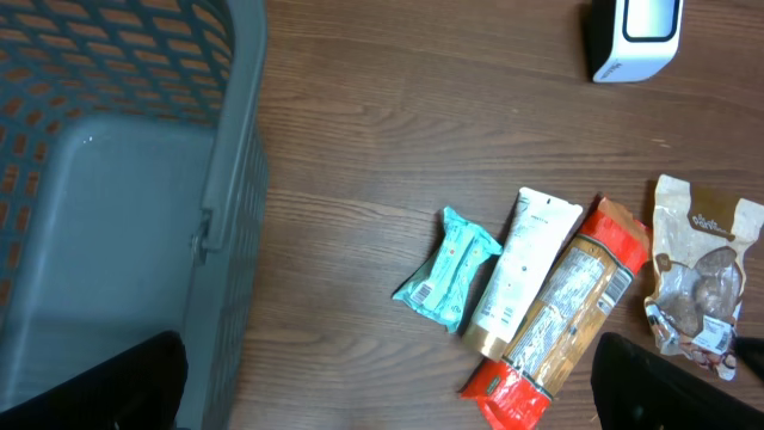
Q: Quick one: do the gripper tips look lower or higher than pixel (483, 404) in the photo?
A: higher
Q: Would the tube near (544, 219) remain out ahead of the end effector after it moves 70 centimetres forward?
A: no
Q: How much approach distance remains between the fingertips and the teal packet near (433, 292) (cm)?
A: around 28.6 centimetres
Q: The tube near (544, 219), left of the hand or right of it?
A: right
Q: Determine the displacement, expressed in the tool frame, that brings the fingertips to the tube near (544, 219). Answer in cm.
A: 19.3 centimetres right, 13.6 centimetres down and 34.5 centimetres forward
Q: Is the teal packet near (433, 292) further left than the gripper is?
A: no
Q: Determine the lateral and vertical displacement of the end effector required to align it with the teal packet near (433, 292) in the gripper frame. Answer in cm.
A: 5.6 centimetres right and 19.8 centimetres down
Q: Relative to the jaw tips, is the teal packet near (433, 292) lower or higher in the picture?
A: higher
